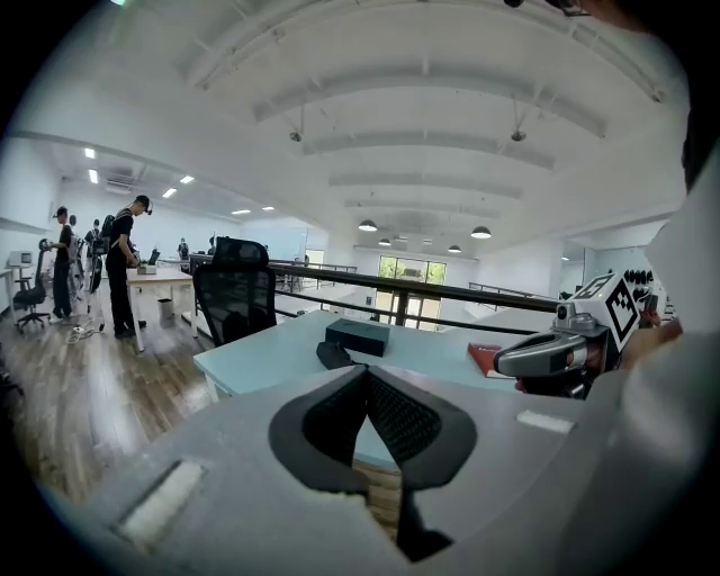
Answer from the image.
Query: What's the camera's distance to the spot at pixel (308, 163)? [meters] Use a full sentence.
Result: The distance between the lens and the spot at pixel (308, 163) is 3.783 m.
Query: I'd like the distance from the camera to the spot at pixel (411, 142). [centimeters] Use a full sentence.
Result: Relative to the camera, the spot at pixel (411, 142) sits at a depth of 270.1 cm.
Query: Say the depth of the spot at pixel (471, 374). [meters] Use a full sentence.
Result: The spot at pixel (471, 374) is at a depth of 0.502 m.
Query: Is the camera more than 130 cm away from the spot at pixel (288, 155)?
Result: Yes.
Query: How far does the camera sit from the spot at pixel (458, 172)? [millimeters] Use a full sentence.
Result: In camera coordinates, the spot at pixel (458, 172) has a depth of 3310 mm.
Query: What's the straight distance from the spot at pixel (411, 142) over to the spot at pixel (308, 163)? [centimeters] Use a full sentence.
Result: As the crow flies, the spot at pixel (411, 142) to the spot at pixel (308, 163) is 261.0 cm.
